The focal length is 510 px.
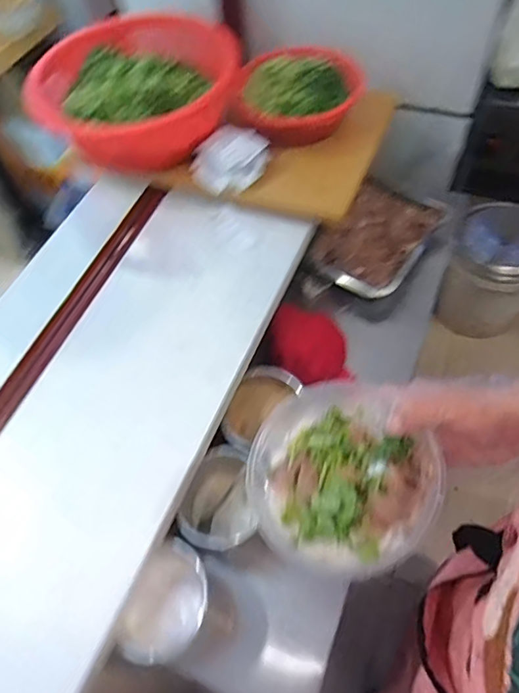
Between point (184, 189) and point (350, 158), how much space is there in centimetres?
26.9

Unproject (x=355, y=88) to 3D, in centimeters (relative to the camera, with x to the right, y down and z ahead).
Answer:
(15.1, -40.7, 81.2)

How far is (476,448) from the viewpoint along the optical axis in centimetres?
40.2

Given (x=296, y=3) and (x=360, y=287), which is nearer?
(x=360, y=287)

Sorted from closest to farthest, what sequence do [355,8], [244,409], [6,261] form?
1. [244,409]
2. [355,8]
3. [6,261]

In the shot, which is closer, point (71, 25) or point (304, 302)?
point (304, 302)

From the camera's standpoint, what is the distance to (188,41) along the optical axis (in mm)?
778

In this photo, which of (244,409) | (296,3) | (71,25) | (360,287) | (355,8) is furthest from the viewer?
(71,25)

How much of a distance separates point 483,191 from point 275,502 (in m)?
1.62

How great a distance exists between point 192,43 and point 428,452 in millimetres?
700

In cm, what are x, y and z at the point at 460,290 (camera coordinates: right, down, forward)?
(55.6, -15.3, 142.1)

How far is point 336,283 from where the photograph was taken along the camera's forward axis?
831 mm

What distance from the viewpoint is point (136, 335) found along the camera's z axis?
2.417 ft

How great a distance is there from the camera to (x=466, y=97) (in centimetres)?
94.7

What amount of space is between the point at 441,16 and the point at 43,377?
0.81m

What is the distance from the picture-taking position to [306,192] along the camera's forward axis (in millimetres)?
809

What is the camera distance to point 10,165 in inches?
64.05

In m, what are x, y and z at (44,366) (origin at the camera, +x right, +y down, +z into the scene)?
(-0.304, 0.028, 0.728)

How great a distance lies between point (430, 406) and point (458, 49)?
28.49 inches

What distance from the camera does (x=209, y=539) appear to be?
592 millimetres

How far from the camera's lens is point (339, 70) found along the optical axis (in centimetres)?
80.0

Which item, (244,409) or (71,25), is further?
(71,25)

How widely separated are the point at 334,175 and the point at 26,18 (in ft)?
3.12
